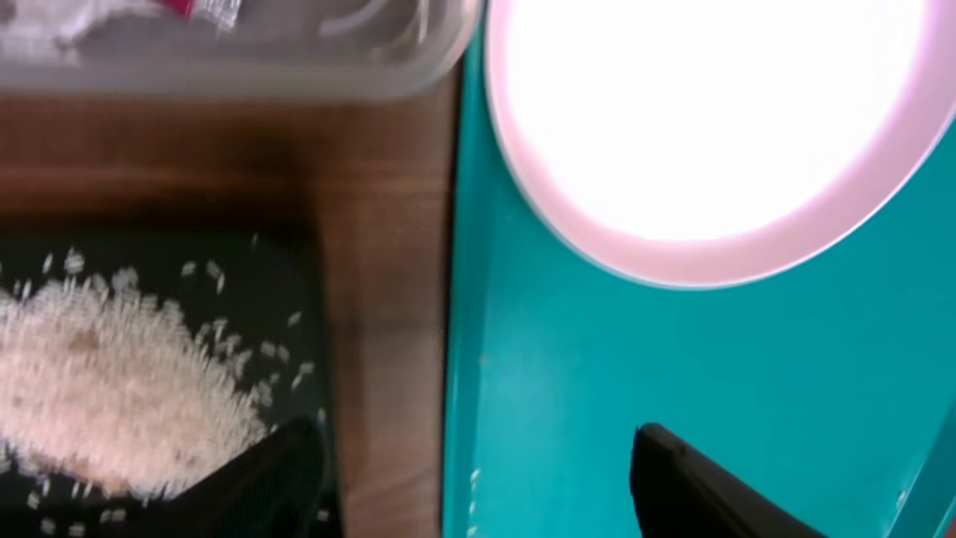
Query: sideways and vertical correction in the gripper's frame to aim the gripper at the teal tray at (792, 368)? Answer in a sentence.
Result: It's 16.5 cm to the right and 8.6 cm down in the gripper's frame.
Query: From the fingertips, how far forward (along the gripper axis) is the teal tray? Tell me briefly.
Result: Looks like 13.5 cm.
